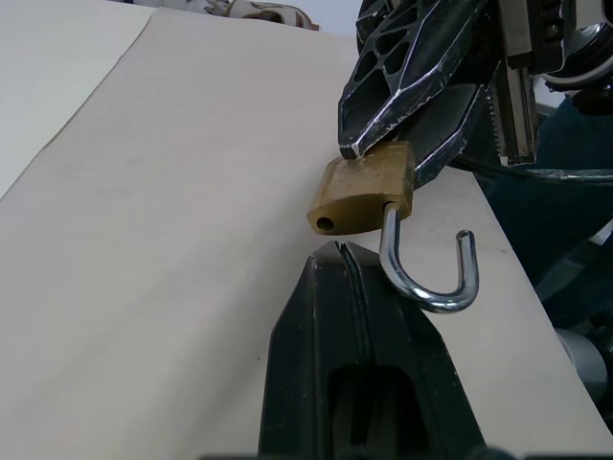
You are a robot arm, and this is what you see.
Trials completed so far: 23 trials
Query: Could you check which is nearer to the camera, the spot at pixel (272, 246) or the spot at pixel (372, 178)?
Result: Should be the spot at pixel (372, 178).
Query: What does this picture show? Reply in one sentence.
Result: An open padlock is held in a dark robotic gripper above a pale tabletop, with another dark gripper pointing towards it from the bottom of the view.
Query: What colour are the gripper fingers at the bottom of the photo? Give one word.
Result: Black
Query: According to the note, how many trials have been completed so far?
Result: So far, 23 trials have been completed.
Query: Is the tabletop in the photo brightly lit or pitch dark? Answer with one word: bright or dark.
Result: Bright
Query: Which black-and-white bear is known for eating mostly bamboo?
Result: The giant panda
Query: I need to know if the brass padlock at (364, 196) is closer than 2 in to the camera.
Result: No
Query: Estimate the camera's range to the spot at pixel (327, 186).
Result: 3.6 in, roughly.
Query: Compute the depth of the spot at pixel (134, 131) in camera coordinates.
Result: The spot at pixel (134, 131) sits about 12.0 in away.
